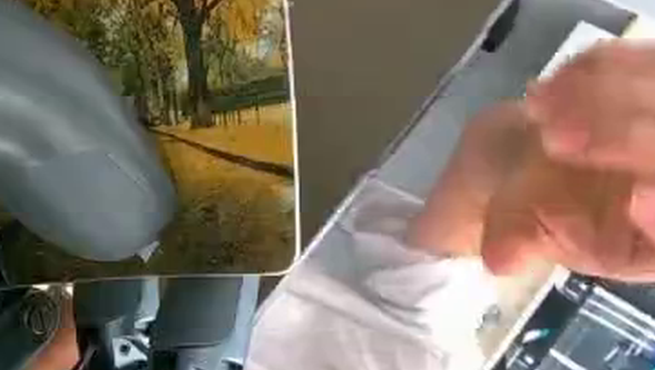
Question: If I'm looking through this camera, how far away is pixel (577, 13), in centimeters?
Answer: 310.5 centimeters

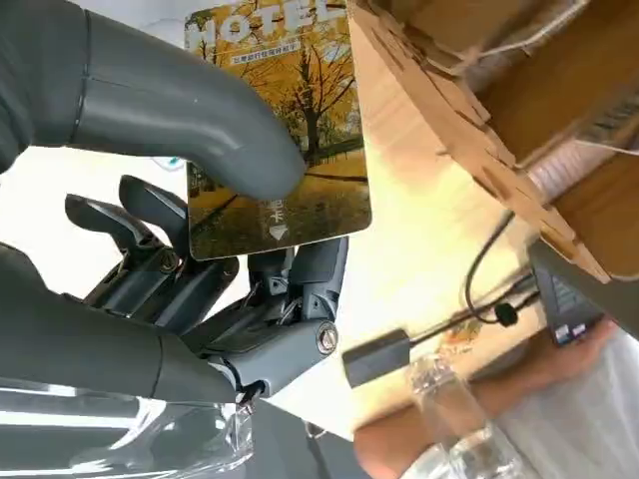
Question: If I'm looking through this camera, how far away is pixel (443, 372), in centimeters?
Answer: 48.4 centimeters

